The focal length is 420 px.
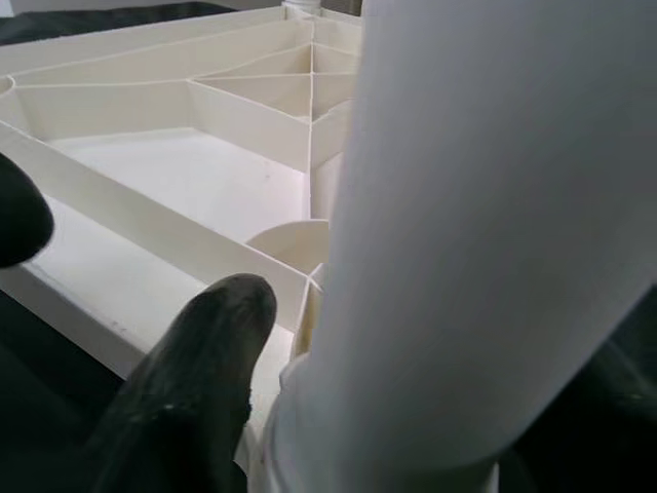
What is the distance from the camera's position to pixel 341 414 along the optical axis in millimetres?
61

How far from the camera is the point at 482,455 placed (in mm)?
61

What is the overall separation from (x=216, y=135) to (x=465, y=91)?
0.252 metres

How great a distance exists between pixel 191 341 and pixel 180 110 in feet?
0.803

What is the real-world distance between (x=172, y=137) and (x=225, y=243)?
6.04 inches

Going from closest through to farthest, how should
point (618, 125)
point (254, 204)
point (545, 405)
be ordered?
point (618, 125) → point (545, 405) → point (254, 204)

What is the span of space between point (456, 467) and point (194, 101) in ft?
0.874

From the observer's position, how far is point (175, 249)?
164 mm

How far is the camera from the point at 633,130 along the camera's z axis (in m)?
0.041

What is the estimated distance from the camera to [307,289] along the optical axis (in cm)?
12.8

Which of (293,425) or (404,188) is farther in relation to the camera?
(293,425)

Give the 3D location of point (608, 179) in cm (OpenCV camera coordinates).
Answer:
(3.0, -0.7, 4.4)

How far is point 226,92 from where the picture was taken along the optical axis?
0.855 ft

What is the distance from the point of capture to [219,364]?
0.063 metres

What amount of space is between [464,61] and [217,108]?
24.9 cm

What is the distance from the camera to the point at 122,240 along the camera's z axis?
17.8 cm

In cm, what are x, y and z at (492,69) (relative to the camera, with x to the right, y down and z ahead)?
(1.6, -1.7, 4.1)

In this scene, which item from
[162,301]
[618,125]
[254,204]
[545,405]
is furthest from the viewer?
[254,204]

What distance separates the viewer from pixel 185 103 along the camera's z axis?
272 mm

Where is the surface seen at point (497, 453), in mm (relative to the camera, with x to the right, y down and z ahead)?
(26, 32, 62)

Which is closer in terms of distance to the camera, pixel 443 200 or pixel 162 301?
pixel 443 200

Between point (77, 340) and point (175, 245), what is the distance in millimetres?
47

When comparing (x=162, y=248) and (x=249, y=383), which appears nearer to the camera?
(x=249, y=383)
